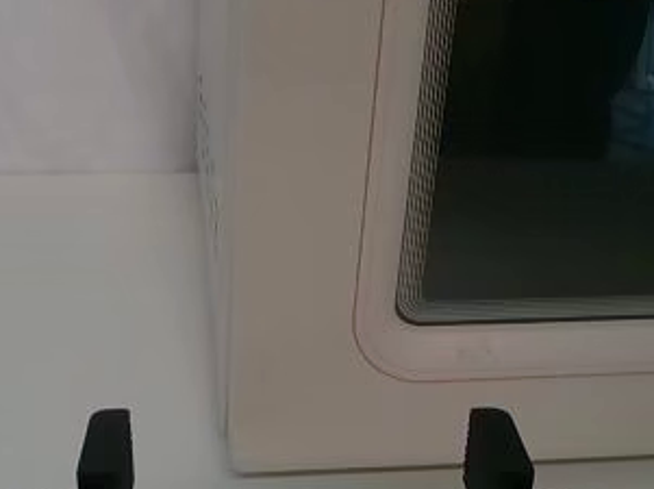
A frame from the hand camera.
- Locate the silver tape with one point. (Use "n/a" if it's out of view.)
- n/a
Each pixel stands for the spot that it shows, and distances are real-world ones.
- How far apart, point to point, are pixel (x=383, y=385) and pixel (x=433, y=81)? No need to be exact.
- 11 cm
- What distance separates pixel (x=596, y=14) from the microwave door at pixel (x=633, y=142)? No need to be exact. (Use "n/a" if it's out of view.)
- 5 cm
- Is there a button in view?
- Nope
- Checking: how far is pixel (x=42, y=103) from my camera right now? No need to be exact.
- 52 cm
